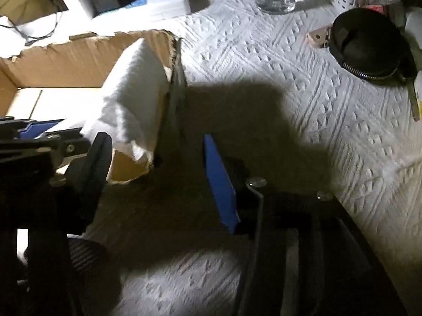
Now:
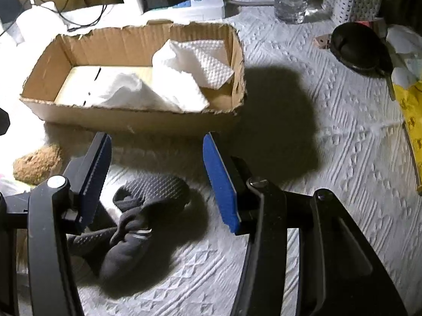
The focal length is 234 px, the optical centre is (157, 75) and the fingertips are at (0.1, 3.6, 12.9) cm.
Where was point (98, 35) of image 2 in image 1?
[28, 55]
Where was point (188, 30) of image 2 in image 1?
[117, 42]
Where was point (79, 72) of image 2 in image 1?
[22, 96]
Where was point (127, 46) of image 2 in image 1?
[58, 65]
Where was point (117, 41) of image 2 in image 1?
[48, 60]
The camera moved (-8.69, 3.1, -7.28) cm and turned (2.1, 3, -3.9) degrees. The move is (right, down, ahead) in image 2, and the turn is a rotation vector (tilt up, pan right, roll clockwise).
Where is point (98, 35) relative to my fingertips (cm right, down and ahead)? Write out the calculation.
Match in image 1: (28, 55)
Lens distortion: too large to triangulate
Depth ≈ 32.2 cm
Right of the camera ≈ -8.5 cm
Down from the camera ≈ -5.8 cm
Offset = (right, down, depth) − fingertips = (-8.5, -5.8, 32.2) − (0.1, 3.6, 12.9) = (-8.6, -9.4, 19.3) cm
Between the fingers? no
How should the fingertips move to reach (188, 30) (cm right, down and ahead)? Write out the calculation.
Match in image 1: (117, 42)
Lens distortion: small
Without the rotation = (117, 42) rotated by (-2.1, -3, 3.9) degrees = (107, 47)
Disparity in x = 107 − 188 = -81 px
Pixels from centre = 107 − 157 = -50 px
Depth = (focal length × move right − pixels from centre × move ahead) ÷ disparity = (234 × (-8.69) − (-50) × (-7.28)) ÷ (-81) = (-2033.46 − 364) ÷ (-81) = -2397.46 ÷ (-81) = 29.6 cm
Right of the camera ≈ 4.0 cm
Down from the camera ≈ -5.9 cm
Offset = (right, down, depth) − fingertips = (4.0, -5.9, 29.6) − (0.1, 3.6, 12.9) = (3.9, -9.5, 16.7) cm
Between the fingers? no
